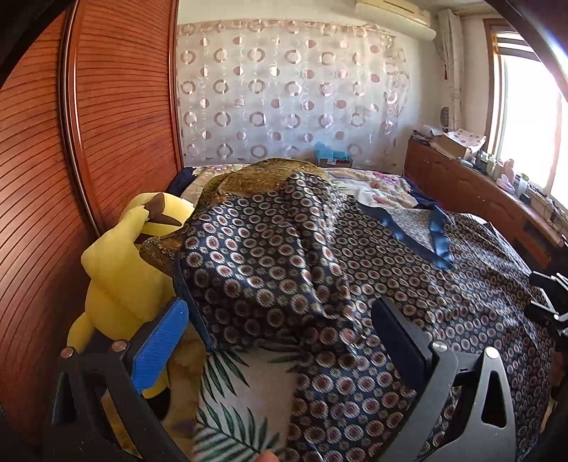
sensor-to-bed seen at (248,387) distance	0.16 meters.
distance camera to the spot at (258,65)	1.42 meters.
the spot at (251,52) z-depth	1.35 meters.
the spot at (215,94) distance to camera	1.56 meters.
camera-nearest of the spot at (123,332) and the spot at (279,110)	The spot at (123,332).
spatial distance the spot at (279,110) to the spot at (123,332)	1.90 meters.
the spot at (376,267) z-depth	0.27 meters.
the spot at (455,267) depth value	0.27 meters.
